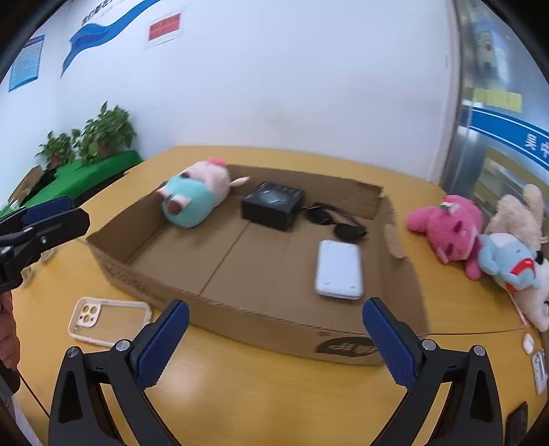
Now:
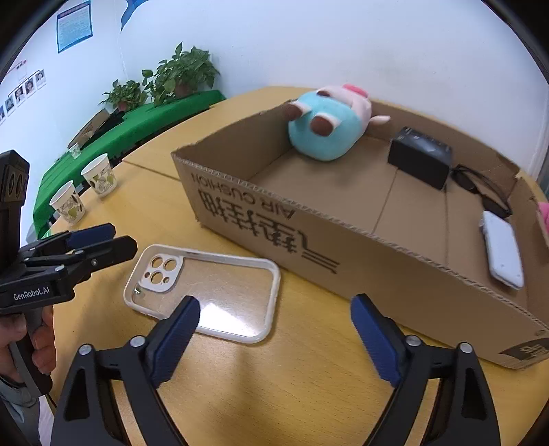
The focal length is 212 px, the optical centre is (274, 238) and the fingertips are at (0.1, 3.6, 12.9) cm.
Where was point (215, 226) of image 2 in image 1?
[116, 284]
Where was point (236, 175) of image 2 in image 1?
[120, 257]
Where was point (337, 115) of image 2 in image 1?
[188, 195]
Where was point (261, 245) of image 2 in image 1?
[139, 294]
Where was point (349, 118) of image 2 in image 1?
[199, 194]
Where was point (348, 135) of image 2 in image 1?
[201, 206]
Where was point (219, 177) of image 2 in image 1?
[109, 259]
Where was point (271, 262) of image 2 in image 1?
[146, 303]
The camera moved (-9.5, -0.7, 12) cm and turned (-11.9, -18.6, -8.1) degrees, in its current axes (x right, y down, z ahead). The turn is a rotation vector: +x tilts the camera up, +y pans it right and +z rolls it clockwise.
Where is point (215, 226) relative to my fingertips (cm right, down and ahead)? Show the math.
In image 1: (116, 284)
Lens distortion: too large to triangulate
Estimated depth: about 20.8 cm
Right of the camera = (x - centre x) * depth / focal length = (215 - 274) * 20.8 / 212 = -5.8 cm
Down from the camera = (y - centre y) * depth / focal length = (226 - 238) * 20.8 / 212 = -1.2 cm
Offset = (right, down, depth) - fingertips = (-5.8, -1.2, 20.8) - (0.1, 3.6, 12.9) = (-5.9, -4.8, 7.9) cm
Between the fingers? no
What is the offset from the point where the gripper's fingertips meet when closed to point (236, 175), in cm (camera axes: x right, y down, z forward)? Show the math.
In image 1: (120, 257)
Lens distortion: too large to triangulate
Estimated depth: about 25.2 cm
Right of the camera: about -4.7 cm
Down from the camera: about -7.8 cm
Offset = (right, down, depth) - fingertips = (-4.7, -7.8, 25.2) - (0.1, 3.6, 12.9) = (-4.8, -11.4, 12.3) cm
Between the fingers? no
